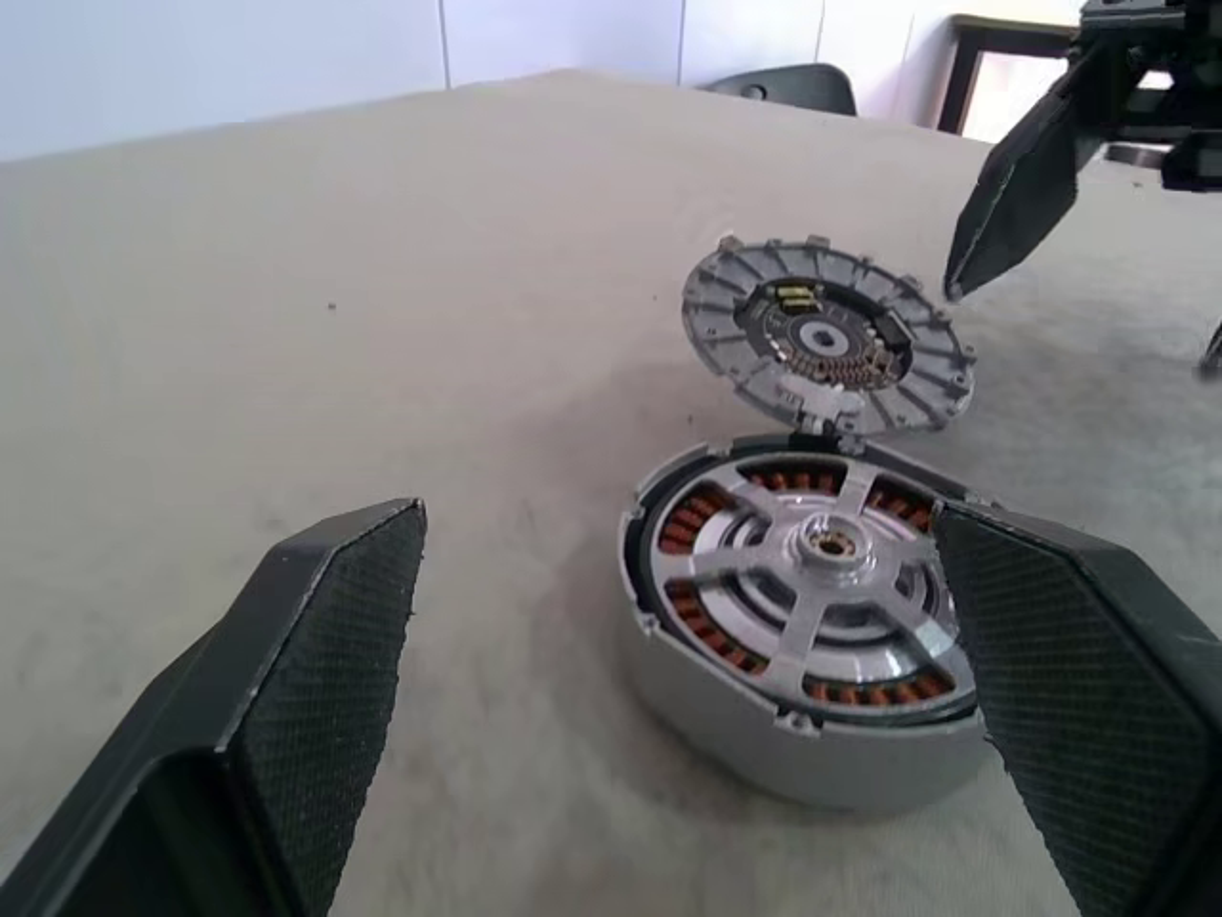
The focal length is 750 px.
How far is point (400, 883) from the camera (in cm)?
11.6
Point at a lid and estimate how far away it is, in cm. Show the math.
Location: (833, 342)
Endpoints: (687, 279), (966, 403)
Size in pixels = √((966 - 687)² + (403 - 279)²) = 305 px
Real size ≈ 7.6 cm
Distance = focal length × real size / size in pixels = 750 × 7.6 / 305 = 18.7 cm
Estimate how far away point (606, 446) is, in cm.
21.4
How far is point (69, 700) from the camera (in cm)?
14.3
